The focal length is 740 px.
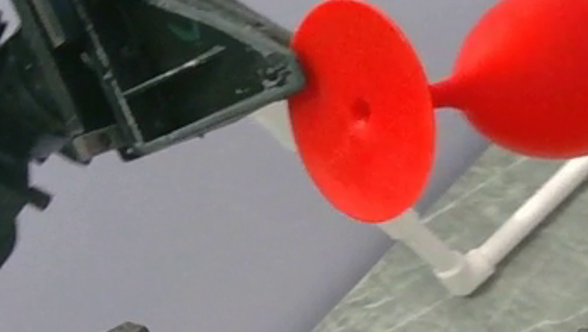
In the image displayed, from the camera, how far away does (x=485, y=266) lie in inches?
28.97

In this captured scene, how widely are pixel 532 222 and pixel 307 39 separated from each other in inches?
21.46

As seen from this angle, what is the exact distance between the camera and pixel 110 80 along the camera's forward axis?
30.6cm

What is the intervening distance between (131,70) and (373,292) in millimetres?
600

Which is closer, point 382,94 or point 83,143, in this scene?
point 382,94

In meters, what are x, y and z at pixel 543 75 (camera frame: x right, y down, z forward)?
(0.096, -0.035, 0.278)

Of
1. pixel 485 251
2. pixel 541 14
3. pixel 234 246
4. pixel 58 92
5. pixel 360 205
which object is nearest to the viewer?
pixel 360 205

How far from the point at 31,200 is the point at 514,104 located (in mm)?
254

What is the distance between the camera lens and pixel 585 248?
0.694 metres

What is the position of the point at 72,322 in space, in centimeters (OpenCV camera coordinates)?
(-23.8, 17.1, 81.7)

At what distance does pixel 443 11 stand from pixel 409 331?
0.363 meters

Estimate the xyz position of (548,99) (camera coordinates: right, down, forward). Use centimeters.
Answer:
(9.9, -2.6, 27.9)

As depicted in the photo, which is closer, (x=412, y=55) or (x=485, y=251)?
(x=412, y=55)

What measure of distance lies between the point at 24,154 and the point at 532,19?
0.255m

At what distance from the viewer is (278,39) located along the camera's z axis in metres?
0.273

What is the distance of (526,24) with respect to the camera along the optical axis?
0.285 m

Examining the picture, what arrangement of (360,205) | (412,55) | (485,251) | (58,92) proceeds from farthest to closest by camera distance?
(485,251), (58,92), (360,205), (412,55)

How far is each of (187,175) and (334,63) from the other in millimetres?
563

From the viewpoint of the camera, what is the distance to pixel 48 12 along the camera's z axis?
30.3 cm

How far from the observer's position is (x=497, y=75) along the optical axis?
11.12 inches

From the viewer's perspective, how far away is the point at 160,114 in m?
0.309

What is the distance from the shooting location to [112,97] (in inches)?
12.13

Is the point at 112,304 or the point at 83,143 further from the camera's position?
the point at 112,304
